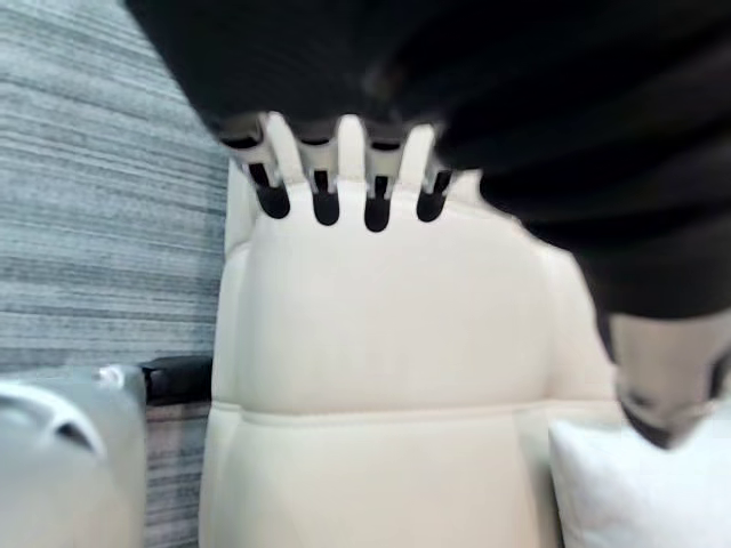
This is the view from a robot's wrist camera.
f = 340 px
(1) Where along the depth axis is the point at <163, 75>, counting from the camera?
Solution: 23.5 inches from the camera.
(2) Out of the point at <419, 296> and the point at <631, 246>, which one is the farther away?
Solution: The point at <419, 296>.
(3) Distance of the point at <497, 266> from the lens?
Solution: It's 14.0 inches away.
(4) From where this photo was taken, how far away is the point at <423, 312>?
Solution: I'd estimate 11.7 inches.
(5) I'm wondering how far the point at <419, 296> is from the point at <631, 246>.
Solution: roughly 9.2 inches
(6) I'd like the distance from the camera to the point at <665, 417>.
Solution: Depth: 3.7 inches.
